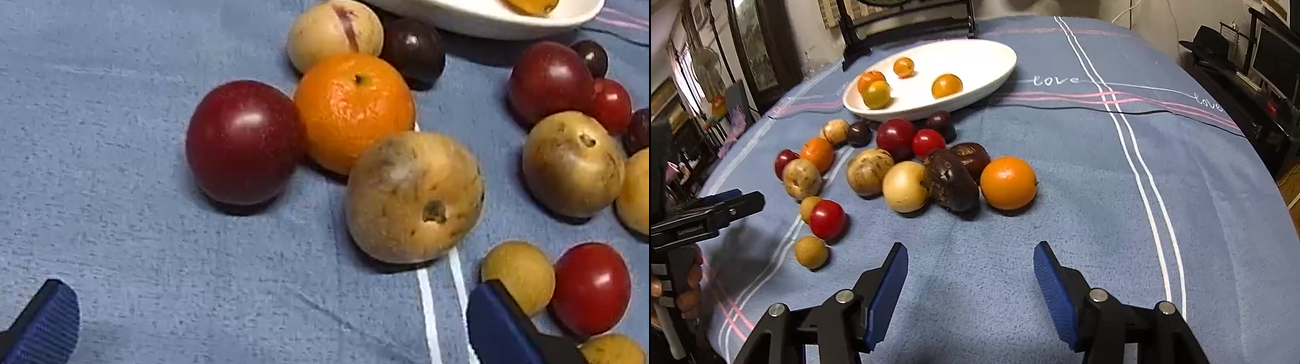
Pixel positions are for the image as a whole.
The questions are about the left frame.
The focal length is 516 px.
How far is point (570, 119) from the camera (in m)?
0.18
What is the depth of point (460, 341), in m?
0.15
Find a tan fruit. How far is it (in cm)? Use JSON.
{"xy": [414, 196], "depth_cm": 14.3}
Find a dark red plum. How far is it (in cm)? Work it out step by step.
Location: (243, 142)
Edges: (244, 80), (244, 208)
Size in pixels = 208 - 80 = 128 px
Actual size ~ 4.0 cm
Distance = focal length * actual size / size in pixels = 516 * 4.0 / 128 = 16.1 cm
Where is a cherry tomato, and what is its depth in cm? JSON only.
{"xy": [591, 288], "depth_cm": 13.9}
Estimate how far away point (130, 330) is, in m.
0.14
